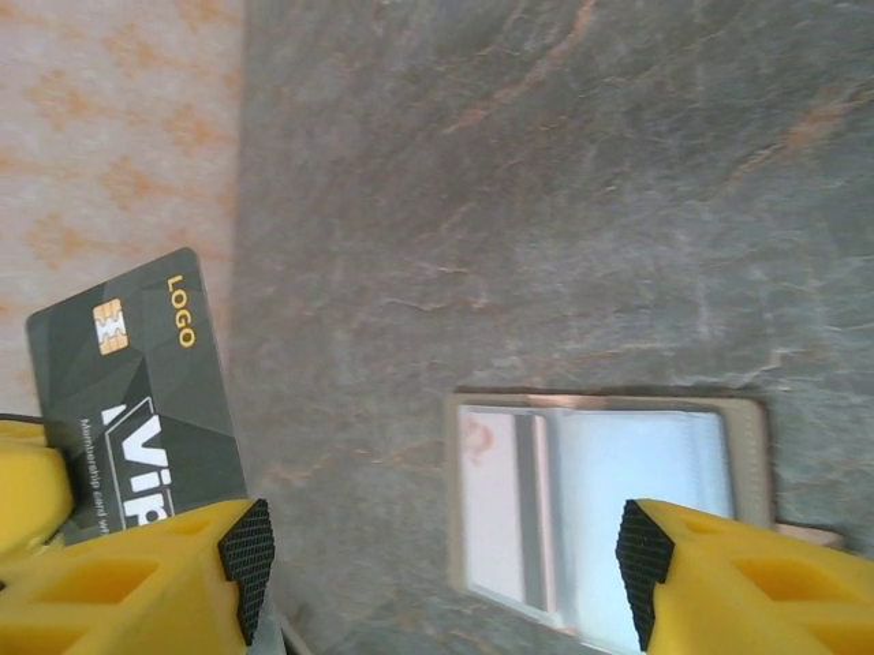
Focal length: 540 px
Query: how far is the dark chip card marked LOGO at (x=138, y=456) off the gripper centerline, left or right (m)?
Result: Looks like 0.067 m left.
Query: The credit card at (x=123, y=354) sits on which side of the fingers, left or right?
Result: Left, that's it.
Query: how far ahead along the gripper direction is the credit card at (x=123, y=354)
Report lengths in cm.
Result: 3.4 cm from the fingertips.
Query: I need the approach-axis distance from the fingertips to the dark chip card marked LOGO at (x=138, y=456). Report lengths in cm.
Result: I'd say 2.2 cm.
